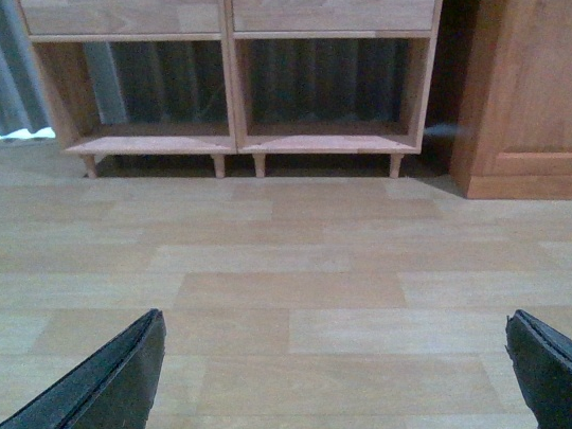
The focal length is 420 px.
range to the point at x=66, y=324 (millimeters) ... 838
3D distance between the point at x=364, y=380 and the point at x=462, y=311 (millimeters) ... 280
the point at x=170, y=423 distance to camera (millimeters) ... 648
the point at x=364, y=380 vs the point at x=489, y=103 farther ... point at x=489, y=103
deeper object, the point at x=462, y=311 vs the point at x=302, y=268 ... point at x=302, y=268
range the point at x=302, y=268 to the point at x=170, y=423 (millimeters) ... 451
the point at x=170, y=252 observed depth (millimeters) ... 1048
